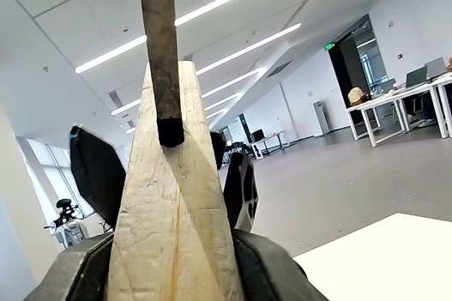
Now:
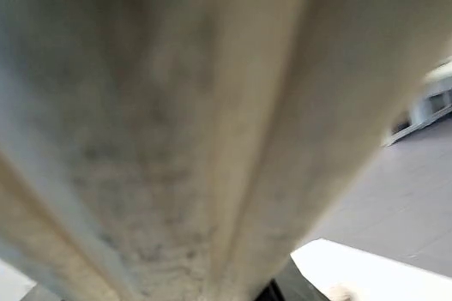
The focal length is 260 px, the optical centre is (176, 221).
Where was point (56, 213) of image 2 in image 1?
out of view
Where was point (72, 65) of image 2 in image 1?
out of view
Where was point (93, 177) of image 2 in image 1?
out of view
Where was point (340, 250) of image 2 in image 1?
[427, 225]
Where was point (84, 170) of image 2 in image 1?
out of view
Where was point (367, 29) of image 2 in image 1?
out of view
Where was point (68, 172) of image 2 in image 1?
out of view
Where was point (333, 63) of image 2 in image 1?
out of view
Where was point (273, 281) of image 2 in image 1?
on the gripper
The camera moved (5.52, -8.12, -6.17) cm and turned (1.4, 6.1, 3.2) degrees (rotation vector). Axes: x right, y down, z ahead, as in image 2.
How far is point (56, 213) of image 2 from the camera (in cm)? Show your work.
Match in image 1: out of view, so can't triangulate
Depth: about 4.6 cm
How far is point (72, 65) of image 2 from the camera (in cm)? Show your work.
Match in image 1: out of view, so can't triangulate
Depth: about 3.4 cm
